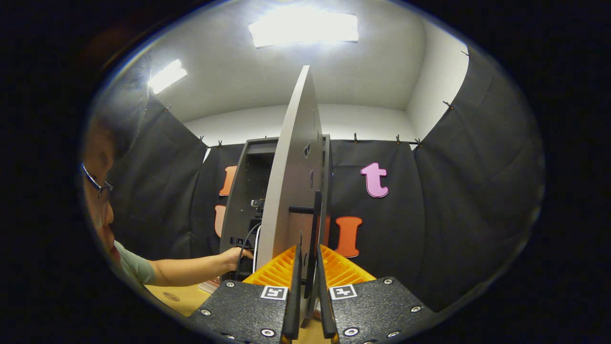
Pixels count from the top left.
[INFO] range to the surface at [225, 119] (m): 2.24
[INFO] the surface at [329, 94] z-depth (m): 2.10
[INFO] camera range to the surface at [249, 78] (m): 1.71
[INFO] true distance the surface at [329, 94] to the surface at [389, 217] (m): 2.18
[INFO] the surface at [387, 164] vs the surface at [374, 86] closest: surface at [387, 164]
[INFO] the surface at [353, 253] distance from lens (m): 0.86
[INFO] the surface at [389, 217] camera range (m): 0.92
